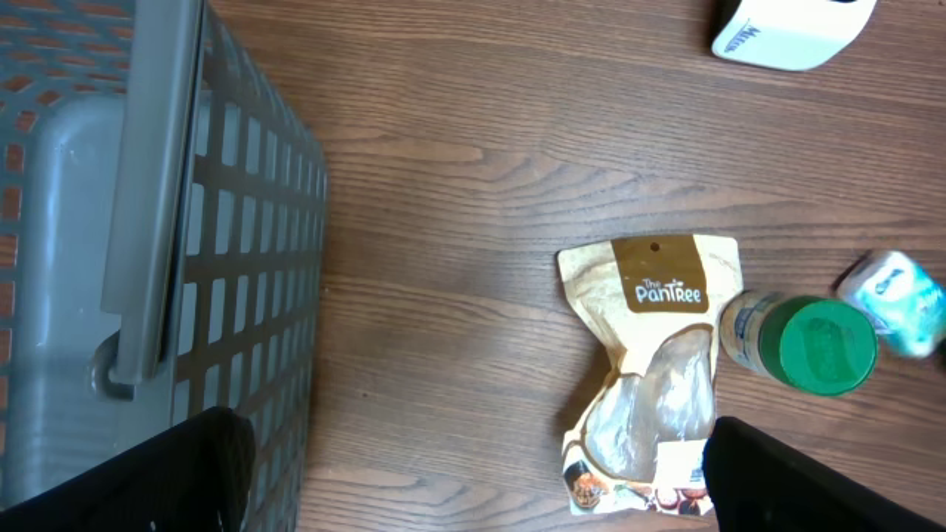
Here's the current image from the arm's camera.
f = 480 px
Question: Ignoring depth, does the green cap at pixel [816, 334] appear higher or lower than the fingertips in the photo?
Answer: Higher

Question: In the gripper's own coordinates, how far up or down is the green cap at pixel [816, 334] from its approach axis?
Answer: Down: 11.0 cm

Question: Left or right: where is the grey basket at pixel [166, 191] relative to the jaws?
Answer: left

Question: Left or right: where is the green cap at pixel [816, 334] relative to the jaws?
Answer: right

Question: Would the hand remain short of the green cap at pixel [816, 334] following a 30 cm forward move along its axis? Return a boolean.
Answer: False

